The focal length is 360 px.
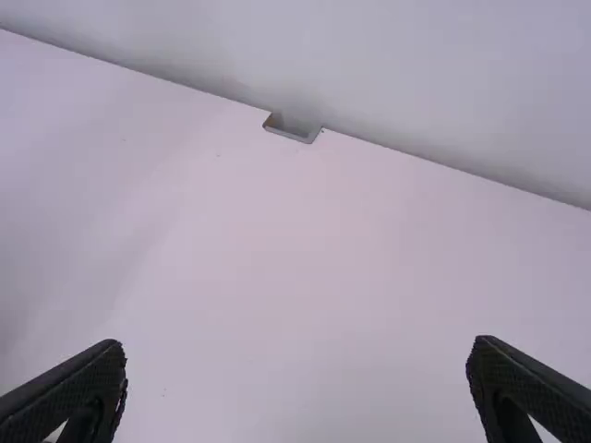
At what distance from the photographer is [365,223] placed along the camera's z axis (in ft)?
1.139

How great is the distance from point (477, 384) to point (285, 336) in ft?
0.694

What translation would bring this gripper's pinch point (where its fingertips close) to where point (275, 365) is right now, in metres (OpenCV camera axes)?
(-0.017, 0.072, 0.181)

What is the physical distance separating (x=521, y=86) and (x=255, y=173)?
260 mm

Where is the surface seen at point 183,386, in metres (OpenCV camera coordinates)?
(-0.085, 0.120, 0.269)

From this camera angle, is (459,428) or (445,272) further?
(445,272)

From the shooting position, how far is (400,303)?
0.303 meters

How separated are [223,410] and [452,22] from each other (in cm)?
35.8

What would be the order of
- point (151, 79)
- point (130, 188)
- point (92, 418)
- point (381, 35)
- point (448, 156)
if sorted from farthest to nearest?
1. point (151, 79)
2. point (448, 156)
3. point (130, 188)
4. point (381, 35)
5. point (92, 418)

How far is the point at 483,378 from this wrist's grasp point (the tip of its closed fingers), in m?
0.045

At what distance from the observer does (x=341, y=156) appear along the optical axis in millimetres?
397

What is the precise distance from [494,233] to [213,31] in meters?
0.374

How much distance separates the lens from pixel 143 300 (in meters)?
0.307

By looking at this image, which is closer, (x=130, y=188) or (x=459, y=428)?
(x=459, y=428)

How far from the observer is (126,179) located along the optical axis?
381 mm

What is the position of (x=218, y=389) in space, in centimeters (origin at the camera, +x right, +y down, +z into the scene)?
(-5.8, 12.1, 26.8)

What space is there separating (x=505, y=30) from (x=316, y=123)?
219 millimetres

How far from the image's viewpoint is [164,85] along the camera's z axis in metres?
0.471

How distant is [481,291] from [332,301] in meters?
0.128

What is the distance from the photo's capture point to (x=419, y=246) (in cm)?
33.3

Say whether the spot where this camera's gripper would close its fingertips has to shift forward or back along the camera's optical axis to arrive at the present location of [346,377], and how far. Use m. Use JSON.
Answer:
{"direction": "forward", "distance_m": 0.177}

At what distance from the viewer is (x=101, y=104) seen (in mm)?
450

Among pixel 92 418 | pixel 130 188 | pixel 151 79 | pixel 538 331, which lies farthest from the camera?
pixel 151 79

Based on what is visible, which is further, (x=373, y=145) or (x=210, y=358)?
(x=373, y=145)

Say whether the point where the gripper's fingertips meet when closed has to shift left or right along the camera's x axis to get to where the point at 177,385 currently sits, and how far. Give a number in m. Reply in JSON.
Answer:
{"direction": "left", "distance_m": 0.090}

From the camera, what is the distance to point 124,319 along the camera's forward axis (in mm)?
298

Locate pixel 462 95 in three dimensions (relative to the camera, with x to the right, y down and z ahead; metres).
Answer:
(0.159, -0.125, 0.345)
